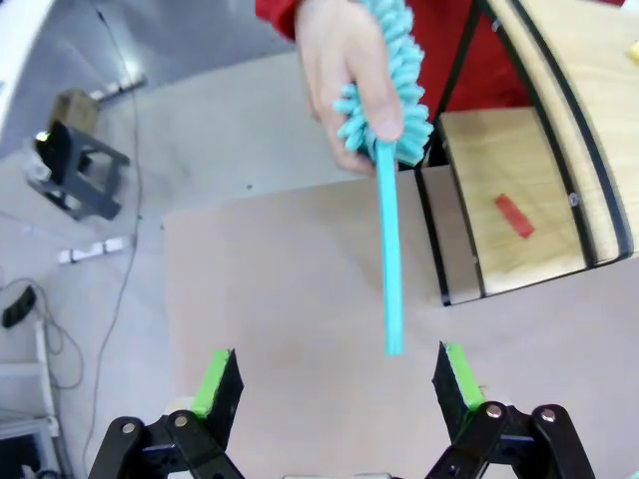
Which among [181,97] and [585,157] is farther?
[181,97]

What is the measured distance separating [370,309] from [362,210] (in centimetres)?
14.1

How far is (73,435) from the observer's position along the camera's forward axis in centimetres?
126.7

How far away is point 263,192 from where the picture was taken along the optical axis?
1502 mm

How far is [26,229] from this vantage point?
1556 millimetres

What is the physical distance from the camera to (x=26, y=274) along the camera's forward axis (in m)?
1.489

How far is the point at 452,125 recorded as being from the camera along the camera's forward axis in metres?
0.359

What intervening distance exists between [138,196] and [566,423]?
5.795 ft

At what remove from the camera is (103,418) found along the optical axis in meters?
1.287

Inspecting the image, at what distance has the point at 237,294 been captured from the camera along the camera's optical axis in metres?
0.499

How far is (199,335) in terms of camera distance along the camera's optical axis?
19.26 inches

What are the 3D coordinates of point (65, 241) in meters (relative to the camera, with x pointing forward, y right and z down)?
(1.510, -1.316, -0.020)

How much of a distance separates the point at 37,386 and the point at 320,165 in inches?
70.44

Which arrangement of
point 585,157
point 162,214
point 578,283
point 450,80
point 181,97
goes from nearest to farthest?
point 585,157 < point 450,80 < point 578,283 < point 162,214 < point 181,97

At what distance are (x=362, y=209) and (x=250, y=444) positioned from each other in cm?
37.4

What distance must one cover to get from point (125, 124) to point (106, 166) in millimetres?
270

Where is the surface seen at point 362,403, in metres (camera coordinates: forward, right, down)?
(0.453, 0.051, 0.211)

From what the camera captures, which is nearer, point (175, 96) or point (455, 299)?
point (455, 299)

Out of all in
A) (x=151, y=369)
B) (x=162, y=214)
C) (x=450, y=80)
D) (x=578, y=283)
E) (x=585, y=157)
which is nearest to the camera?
(x=585, y=157)

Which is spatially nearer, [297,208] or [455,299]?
[455,299]

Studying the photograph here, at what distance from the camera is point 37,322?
1.400 m

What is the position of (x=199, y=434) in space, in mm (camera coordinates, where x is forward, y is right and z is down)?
(88, -35, 53)

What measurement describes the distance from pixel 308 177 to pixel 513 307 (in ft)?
3.793
